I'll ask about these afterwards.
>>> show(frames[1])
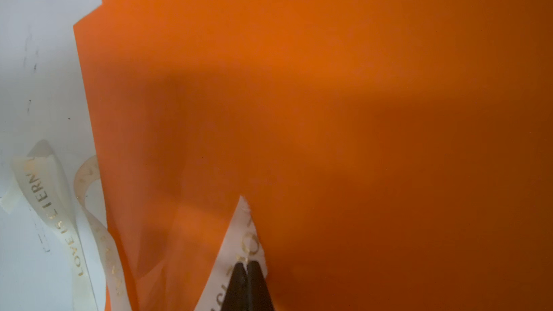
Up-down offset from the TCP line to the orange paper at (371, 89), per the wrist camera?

2.7 in up

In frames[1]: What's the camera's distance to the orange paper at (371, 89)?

About 3.0 in

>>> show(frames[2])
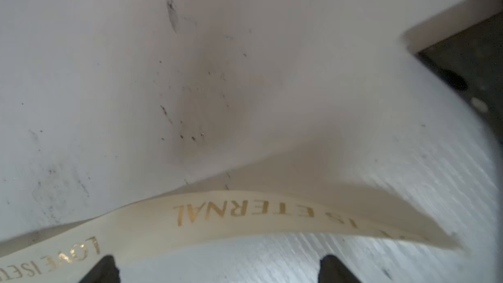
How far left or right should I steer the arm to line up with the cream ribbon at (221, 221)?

0.1 in right

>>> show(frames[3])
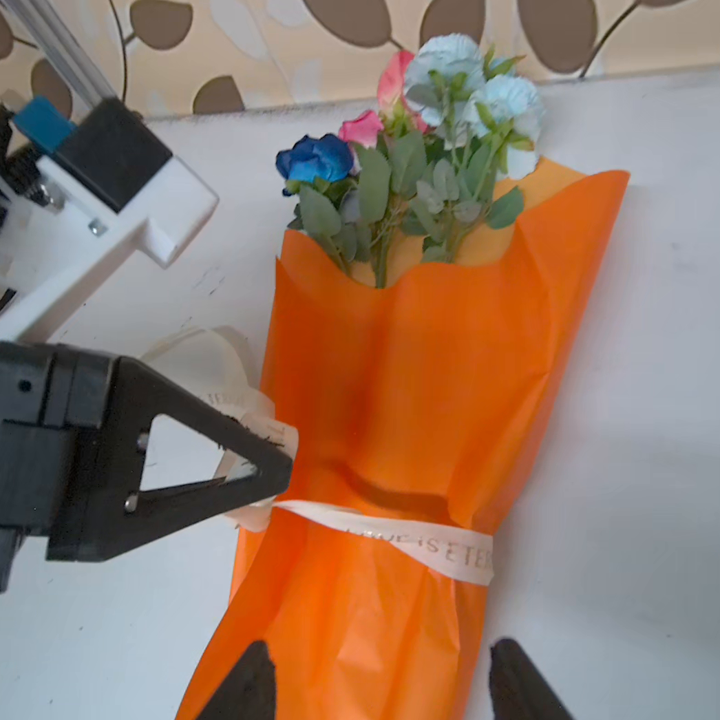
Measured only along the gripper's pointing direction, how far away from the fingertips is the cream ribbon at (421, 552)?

About 4.9 in

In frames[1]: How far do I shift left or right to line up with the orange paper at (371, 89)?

1.7 in right

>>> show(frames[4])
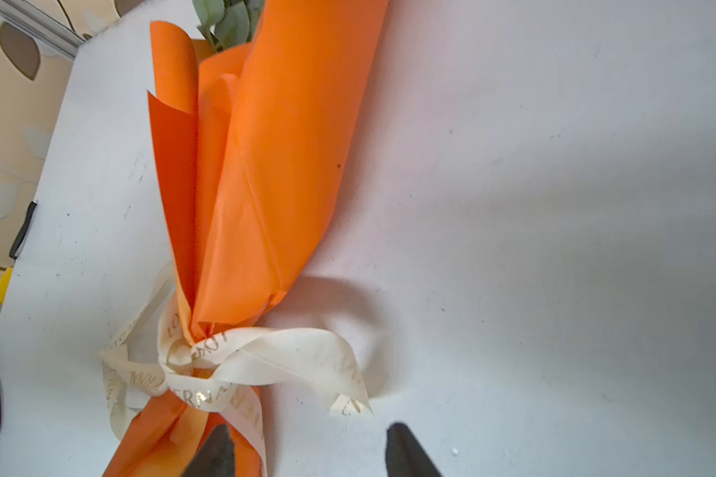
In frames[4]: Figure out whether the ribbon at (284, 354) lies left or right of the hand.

Left

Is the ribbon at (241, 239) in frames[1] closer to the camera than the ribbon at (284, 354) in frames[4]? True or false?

True

